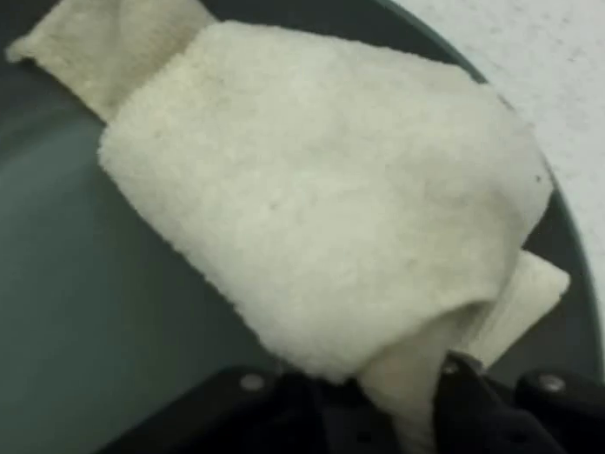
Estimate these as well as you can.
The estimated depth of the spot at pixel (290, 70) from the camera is 0.138 m.
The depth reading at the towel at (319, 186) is 0.128 m.
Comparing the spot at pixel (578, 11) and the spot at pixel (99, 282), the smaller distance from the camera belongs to the spot at pixel (99, 282).
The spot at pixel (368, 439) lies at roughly 0.097 m from the camera.
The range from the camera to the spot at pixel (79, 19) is 0.150 m.
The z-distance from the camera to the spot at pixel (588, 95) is 0.244 m.
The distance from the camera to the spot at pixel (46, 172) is 0.163 m.
